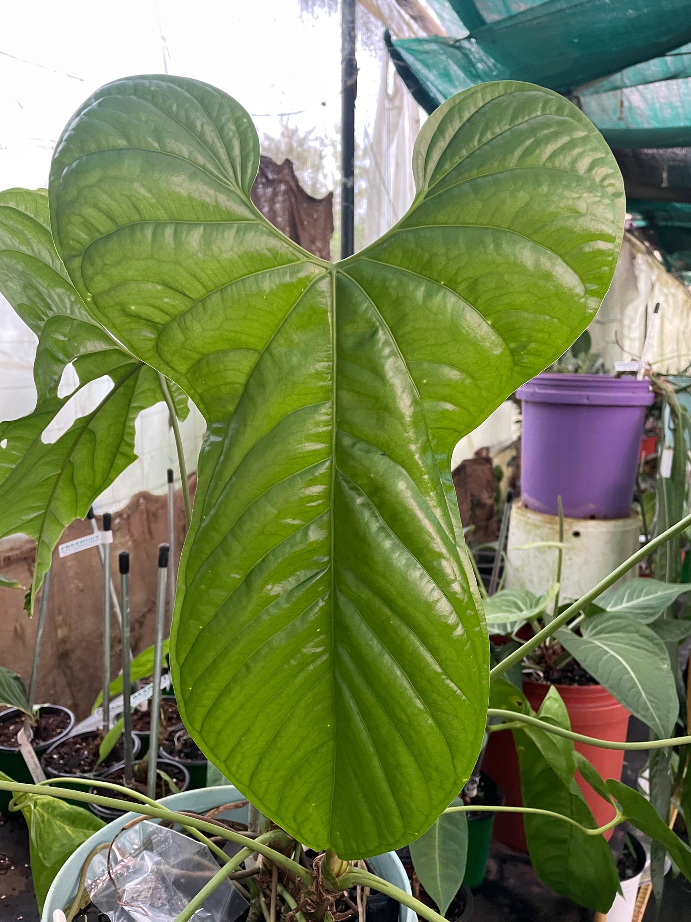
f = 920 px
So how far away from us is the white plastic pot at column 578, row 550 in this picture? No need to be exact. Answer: 1.79m
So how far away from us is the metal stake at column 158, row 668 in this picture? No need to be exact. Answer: 1.07m
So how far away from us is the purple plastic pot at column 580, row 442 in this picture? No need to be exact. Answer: 1.78m
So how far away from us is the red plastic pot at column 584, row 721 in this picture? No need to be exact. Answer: 1.38m
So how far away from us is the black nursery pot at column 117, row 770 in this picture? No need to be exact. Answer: 1.32m
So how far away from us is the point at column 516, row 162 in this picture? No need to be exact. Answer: 0.69m
